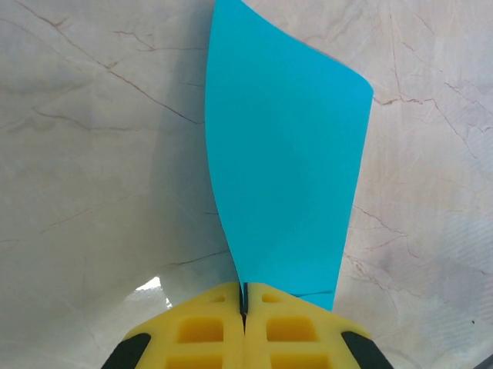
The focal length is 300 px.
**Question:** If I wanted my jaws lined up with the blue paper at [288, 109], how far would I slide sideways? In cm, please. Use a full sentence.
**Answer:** To be in line with the blue paper at [288, 109], the fingertips should slide 1.8 centimeters right.

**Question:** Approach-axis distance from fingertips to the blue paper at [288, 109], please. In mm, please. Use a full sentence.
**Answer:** Along where the gripper points, the separation between its tips and the blue paper at [288, 109] is 52 millimeters.

